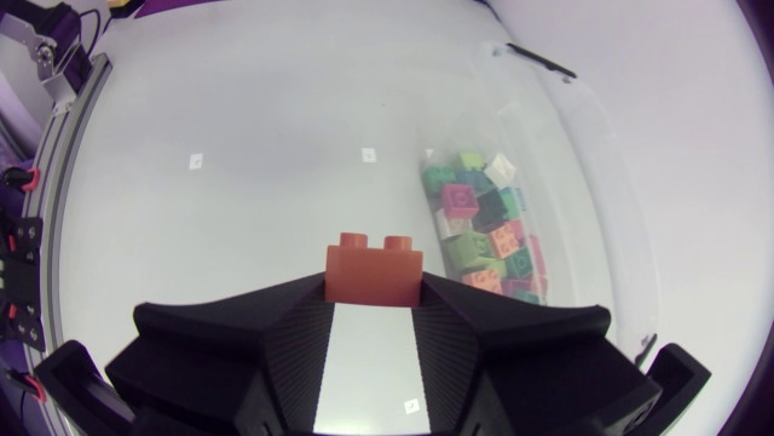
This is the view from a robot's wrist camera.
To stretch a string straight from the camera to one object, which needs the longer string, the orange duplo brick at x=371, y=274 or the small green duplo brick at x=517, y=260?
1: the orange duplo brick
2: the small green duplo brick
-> 2
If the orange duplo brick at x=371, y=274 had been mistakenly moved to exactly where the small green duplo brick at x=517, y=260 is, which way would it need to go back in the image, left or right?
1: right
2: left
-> 2
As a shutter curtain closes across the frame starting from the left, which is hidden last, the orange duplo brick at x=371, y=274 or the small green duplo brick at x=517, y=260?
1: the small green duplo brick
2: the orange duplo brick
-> 1
